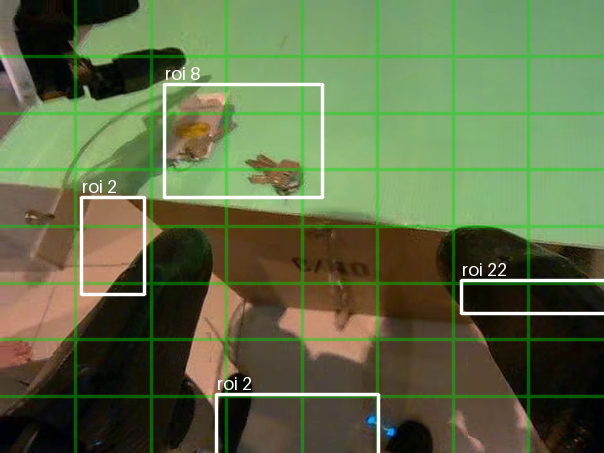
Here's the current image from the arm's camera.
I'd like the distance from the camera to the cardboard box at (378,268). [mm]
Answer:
461
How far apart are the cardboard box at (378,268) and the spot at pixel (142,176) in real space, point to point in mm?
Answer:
283
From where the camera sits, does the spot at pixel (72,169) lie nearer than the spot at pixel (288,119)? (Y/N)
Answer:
N
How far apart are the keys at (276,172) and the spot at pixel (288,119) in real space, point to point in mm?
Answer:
60
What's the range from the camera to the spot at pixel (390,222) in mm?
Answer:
254
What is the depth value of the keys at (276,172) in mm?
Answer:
288
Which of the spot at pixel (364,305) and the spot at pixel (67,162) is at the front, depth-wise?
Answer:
spot at pixel (67,162)
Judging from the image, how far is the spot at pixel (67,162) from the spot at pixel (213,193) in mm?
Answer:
189
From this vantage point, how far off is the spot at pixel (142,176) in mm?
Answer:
340
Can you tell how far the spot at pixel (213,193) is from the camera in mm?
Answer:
306
